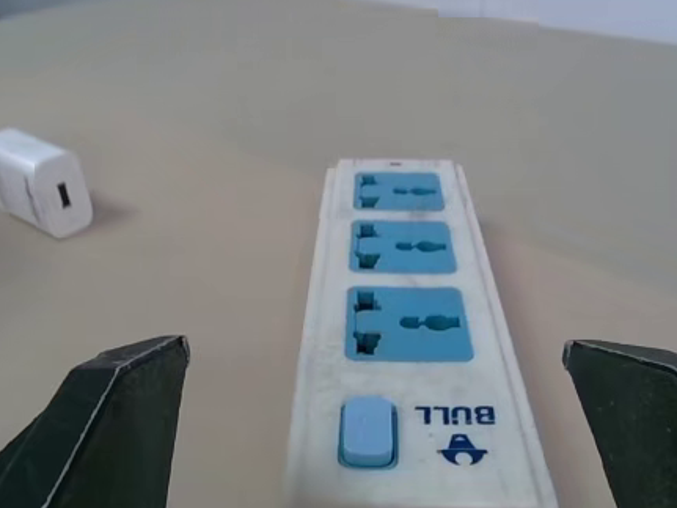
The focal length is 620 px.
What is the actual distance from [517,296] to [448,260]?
4.3 cm

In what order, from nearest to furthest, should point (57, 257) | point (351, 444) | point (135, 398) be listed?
point (135, 398) < point (351, 444) < point (57, 257)

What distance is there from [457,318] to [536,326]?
5.1 centimetres

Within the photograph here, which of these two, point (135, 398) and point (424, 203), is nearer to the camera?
point (135, 398)

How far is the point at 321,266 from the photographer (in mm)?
215

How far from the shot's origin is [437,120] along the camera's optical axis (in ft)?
1.368

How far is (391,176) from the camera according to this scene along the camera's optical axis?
0.263 meters

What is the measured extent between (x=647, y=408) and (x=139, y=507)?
6.6cm

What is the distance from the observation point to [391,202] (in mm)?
249

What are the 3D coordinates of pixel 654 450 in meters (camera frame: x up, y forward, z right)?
(-0.025, 0.078, 0.040)

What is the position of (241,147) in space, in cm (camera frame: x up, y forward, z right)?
(6.5, 38.3, -6.0)

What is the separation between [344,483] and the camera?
0.443 feet

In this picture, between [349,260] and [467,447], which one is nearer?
[467,447]

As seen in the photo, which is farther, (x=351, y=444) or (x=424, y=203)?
(x=424, y=203)

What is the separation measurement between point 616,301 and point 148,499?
0.685 ft

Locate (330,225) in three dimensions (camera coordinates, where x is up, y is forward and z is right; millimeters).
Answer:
(11, 238, -3)

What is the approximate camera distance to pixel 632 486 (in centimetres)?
8.2

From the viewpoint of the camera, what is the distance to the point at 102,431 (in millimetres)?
66

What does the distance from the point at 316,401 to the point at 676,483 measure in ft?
0.314

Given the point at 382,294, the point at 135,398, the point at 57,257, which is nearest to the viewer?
the point at 135,398

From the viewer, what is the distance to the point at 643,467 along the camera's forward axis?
0.080m

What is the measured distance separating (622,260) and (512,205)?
62mm

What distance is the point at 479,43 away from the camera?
0.584m
